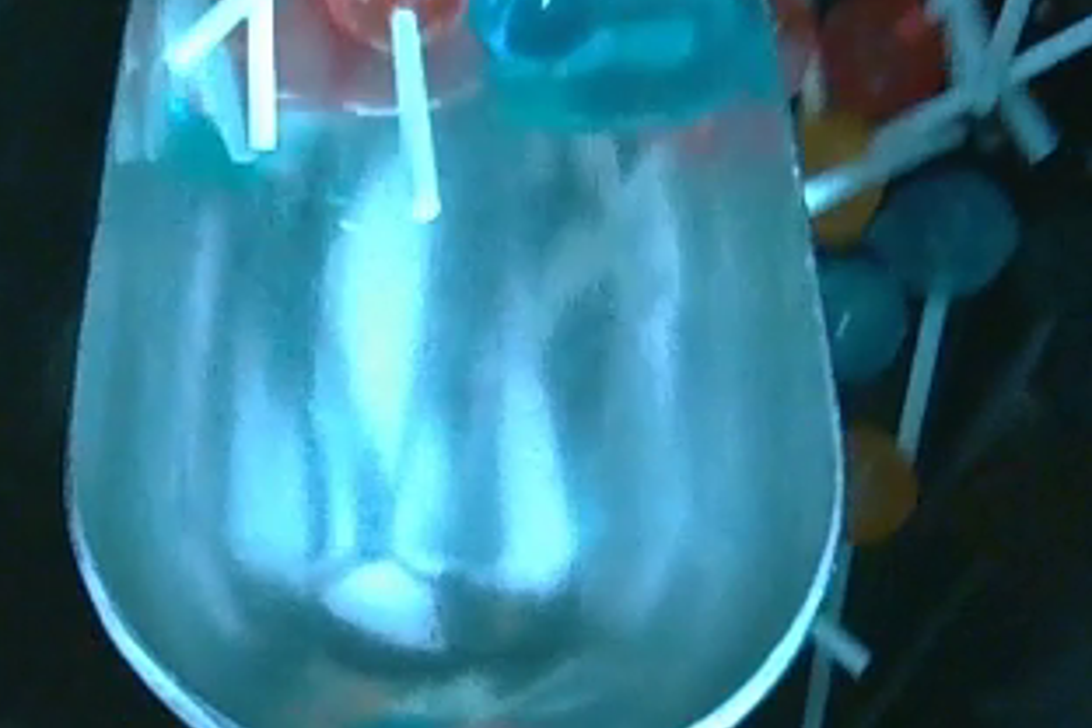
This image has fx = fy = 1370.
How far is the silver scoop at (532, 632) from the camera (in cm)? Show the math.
True span: about 5.5 cm
Endpoints: (100, 610), (799, 647)
Apparent span = sqrt((799 - 100)^2 + (647 - 610)^2) = 700 px
Depth = focal length * true span / apparent span = 1370 * 5.5 / 700 = 10.8 cm
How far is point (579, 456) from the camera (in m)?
0.12
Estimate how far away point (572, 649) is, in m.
0.11
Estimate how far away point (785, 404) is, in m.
0.12
